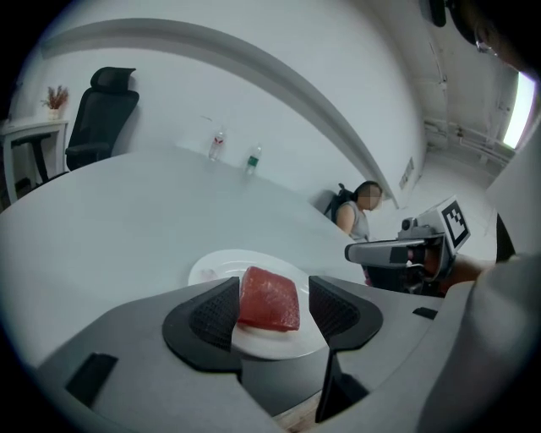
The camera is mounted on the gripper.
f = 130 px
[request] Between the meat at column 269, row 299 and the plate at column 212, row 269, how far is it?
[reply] Roughly 6.5 cm in a straight line.
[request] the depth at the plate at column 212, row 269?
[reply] Depth: 12.1 cm.
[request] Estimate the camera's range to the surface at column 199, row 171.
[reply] About 41.0 cm.
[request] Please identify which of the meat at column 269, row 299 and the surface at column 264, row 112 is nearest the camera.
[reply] I'd say the meat at column 269, row 299.
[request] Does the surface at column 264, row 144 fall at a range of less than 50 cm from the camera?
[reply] No.
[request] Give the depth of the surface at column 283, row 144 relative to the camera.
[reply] The camera is 87.1 cm from the surface at column 283, row 144.
